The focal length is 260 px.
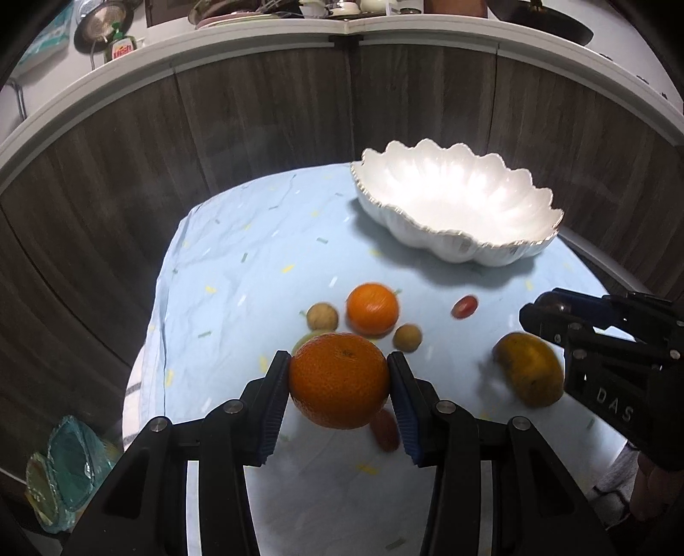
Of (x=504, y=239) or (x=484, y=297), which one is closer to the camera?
(x=484, y=297)

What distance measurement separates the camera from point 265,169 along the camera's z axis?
539 millimetres

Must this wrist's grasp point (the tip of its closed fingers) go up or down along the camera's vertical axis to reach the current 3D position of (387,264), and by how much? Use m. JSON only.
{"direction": "up", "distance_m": 0.063}

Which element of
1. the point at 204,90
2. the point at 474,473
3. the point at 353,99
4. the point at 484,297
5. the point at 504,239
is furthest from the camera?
the point at 353,99

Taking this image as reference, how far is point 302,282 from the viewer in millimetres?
272

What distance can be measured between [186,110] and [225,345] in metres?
0.429

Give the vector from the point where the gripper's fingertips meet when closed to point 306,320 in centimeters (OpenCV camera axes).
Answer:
(-2.9, -0.7, 10.9)

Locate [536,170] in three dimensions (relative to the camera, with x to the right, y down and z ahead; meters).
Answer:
(0.399, -0.241, 0.378)

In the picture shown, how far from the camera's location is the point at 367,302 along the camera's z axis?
0.211m

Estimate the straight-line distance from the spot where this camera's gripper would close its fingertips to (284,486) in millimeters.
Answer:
110

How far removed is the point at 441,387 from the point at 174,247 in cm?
36.9

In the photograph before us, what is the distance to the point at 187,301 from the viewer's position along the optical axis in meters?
0.259

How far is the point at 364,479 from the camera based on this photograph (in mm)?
145

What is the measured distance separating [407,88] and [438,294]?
0.520 m

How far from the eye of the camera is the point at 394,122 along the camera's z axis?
553 mm

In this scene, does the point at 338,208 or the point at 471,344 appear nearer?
the point at 471,344

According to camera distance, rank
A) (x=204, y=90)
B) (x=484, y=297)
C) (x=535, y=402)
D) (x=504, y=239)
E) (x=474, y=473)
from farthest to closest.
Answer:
(x=204, y=90) > (x=504, y=239) > (x=484, y=297) > (x=535, y=402) > (x=474, y=473)

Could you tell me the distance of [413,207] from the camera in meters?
0.350

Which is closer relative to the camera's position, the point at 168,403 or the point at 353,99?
the point at 168,403

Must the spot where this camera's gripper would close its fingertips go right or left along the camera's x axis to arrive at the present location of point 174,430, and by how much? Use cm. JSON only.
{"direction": "left", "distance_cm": 5.1}

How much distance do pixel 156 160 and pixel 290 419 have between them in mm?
474

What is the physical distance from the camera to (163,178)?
0.377 m

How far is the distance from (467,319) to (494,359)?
0.156 feet

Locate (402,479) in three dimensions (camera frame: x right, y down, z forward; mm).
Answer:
(44, 130, 142)

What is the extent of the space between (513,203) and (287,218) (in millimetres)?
340

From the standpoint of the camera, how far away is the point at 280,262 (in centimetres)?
29.4

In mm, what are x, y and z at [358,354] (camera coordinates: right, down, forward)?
(8, 25, 102)
